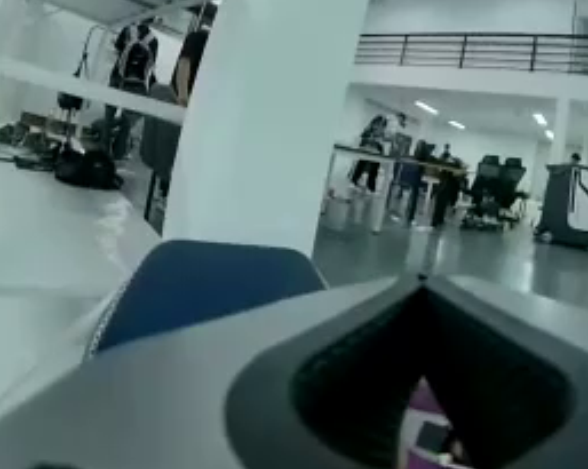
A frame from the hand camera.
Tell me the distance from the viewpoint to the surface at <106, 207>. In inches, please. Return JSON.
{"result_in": 48.0}
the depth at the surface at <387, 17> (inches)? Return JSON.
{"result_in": 225.4}
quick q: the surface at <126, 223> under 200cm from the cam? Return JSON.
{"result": true}
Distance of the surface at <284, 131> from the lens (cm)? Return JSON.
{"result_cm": 65.6}
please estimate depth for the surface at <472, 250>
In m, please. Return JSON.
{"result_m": 2.720}
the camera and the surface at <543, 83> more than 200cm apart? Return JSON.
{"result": true}
